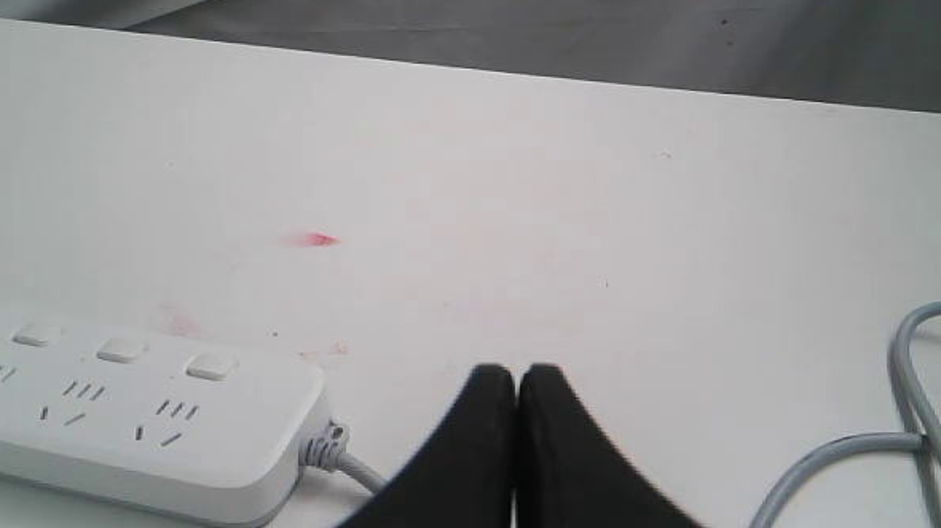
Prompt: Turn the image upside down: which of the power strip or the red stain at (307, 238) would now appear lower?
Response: the red stain

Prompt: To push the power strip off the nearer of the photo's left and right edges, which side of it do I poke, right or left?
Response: right

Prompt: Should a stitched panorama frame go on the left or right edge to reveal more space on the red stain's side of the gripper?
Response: left

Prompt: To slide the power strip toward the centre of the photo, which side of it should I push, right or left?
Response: left

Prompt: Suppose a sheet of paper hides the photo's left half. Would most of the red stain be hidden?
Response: yes

